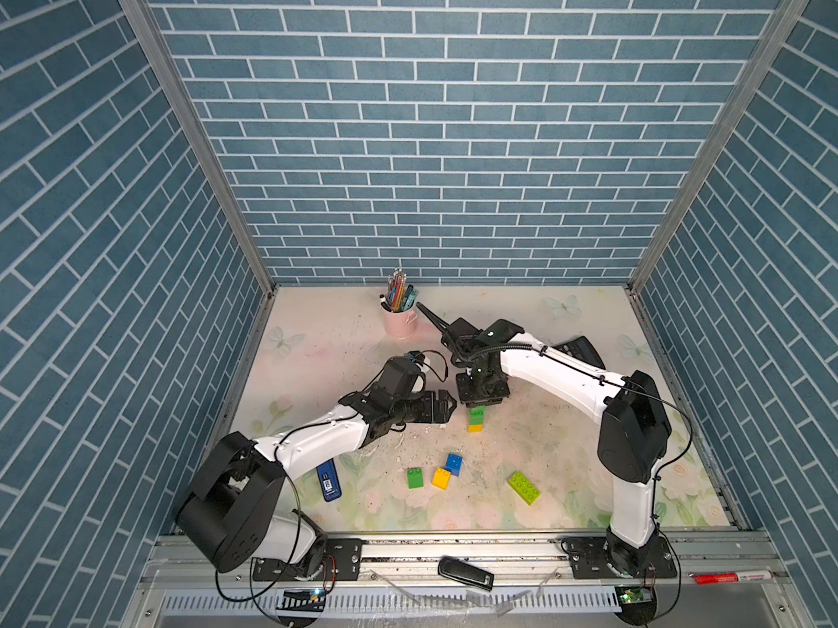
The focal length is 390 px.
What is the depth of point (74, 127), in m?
0.600
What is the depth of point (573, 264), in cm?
121.6
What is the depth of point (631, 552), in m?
0.648
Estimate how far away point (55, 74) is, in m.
0.561
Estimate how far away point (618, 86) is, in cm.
82.6
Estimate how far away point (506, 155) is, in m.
0.940
